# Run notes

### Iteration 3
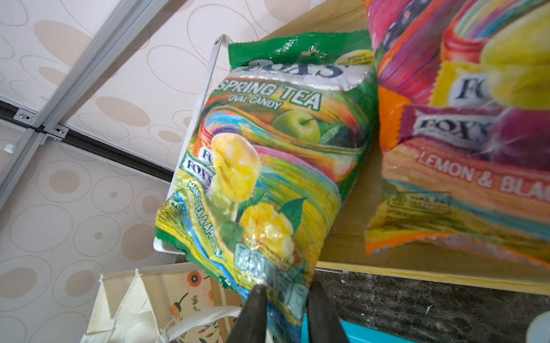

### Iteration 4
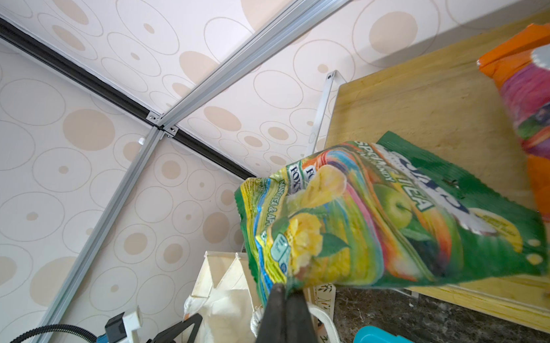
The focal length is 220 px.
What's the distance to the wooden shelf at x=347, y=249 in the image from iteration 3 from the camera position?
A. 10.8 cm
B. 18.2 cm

A. 10.8 cm

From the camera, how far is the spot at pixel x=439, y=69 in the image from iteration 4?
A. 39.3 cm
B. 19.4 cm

B. 19.4 cm


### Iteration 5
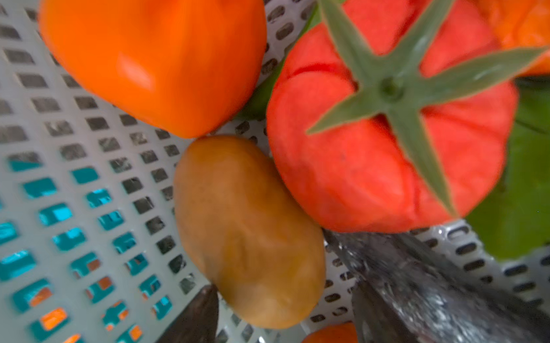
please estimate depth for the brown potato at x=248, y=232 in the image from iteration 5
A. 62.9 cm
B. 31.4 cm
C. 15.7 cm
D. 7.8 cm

D. 7.8 cm

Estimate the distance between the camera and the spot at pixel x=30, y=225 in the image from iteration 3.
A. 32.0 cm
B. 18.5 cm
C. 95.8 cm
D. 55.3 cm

D. 55.3 cm

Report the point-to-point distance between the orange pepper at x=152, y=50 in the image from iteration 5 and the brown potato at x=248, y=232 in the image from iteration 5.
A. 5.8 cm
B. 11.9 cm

A. 5.8 cm

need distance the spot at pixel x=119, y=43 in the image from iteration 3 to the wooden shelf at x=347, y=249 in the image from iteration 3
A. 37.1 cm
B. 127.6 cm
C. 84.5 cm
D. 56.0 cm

A. 37.1 cm

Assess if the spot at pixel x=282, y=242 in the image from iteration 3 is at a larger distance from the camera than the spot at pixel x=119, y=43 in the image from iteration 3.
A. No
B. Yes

A. No

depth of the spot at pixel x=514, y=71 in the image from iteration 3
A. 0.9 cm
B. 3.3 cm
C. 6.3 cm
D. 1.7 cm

C. 6.3 cm

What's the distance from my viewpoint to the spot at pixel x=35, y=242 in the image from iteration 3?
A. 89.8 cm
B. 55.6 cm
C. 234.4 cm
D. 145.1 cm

B. 55.6 cm

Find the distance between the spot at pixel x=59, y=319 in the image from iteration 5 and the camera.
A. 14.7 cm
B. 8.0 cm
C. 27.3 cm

B. 8.0 cm

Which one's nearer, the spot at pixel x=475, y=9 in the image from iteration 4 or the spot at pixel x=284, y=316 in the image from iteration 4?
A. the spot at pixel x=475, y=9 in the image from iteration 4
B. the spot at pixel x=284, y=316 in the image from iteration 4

B. the spot at pixel x=284, y=316 in the image from iteration 4

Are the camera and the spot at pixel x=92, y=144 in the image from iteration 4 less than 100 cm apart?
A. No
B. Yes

B. Yes

